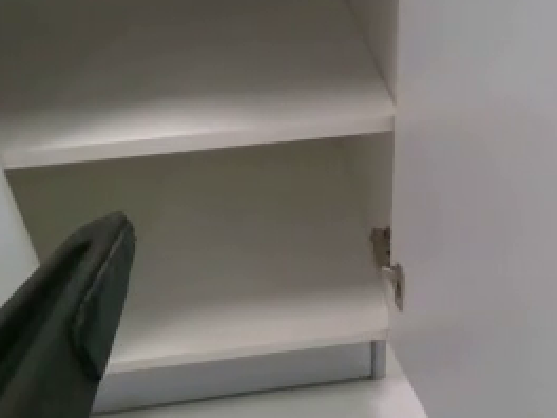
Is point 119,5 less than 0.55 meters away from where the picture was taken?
no
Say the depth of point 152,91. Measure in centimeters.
72.0 centimeters
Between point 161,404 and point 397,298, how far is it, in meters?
0.361 meters
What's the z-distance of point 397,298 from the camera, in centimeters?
73.6 centimeters
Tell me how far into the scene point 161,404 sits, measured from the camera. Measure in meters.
0.900 meters
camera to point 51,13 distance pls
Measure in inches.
35.0 inches
